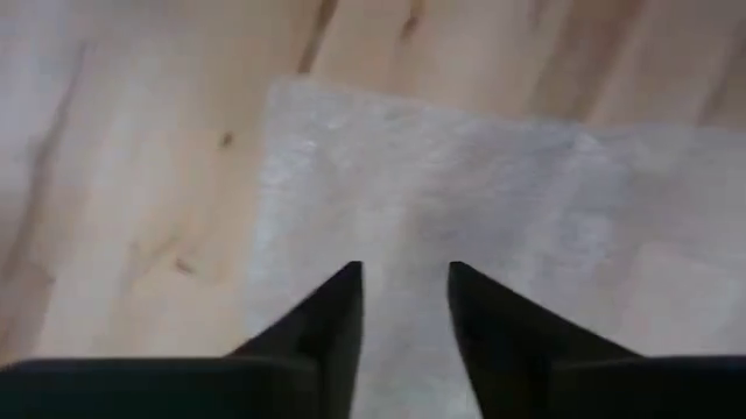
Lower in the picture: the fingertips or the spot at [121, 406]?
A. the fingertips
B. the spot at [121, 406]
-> B. the spot at [121, 406]
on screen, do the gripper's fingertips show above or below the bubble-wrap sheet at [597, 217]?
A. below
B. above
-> A. below
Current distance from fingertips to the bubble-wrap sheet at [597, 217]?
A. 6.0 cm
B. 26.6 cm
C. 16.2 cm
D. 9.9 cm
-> C. 16.2 cm
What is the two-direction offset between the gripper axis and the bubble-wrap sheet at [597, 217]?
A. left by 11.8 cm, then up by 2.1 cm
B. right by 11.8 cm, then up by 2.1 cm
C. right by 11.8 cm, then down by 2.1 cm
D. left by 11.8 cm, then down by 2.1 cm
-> C. right by 11.8 cm, then down by 2.1 cm
